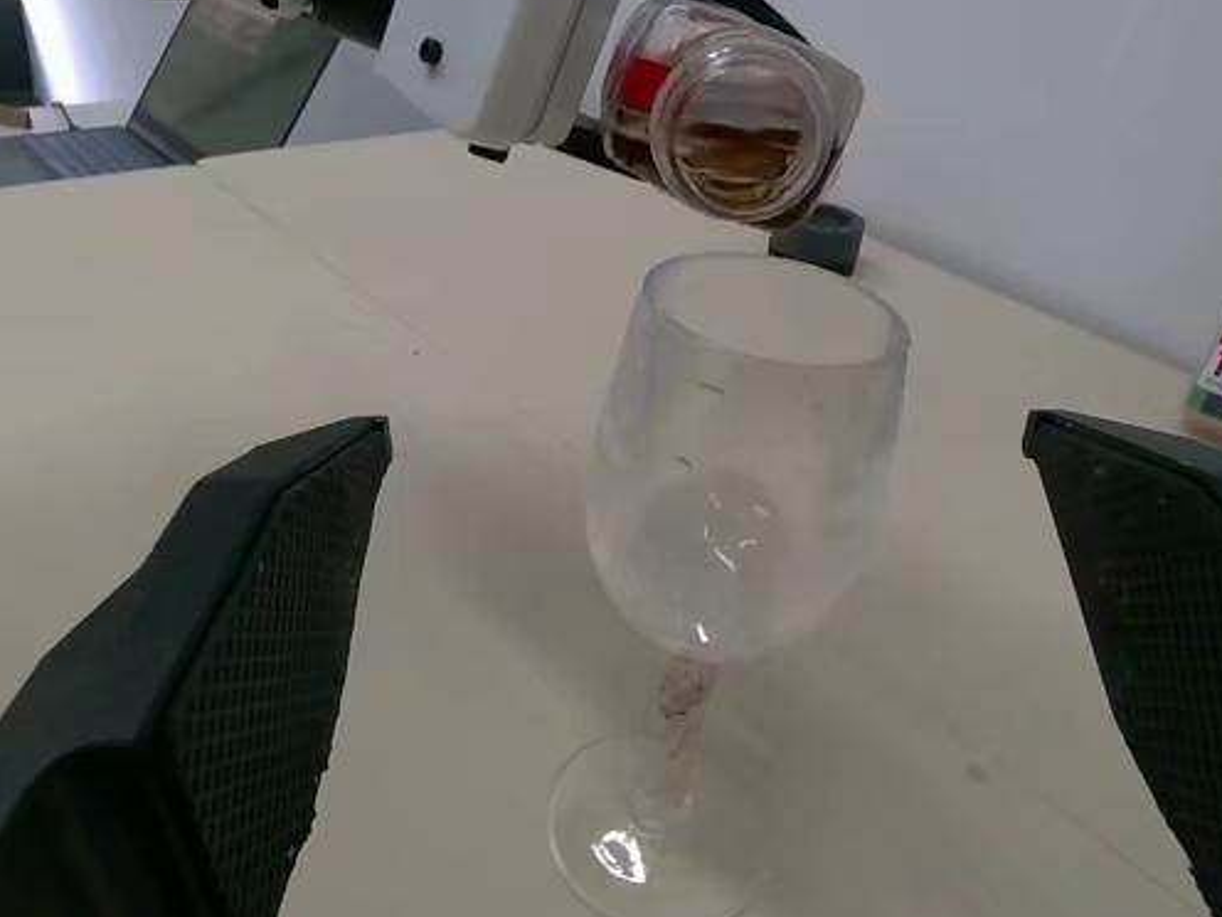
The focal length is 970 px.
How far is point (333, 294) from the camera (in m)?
0.54
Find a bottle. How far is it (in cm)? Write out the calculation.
Pixel: (728, 114)
Opposite edges: (612, 63), (836, 166)
Apparent size = sqrt((836 - 612)**2 + (166 - 63)**2) = 247 px
True size ~ 5.7 cm
Distance = focal length * true size / apparent size = 970 * 5.7 / 247 = 22.4 cm
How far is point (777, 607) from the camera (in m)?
0.21
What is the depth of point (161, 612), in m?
0.06
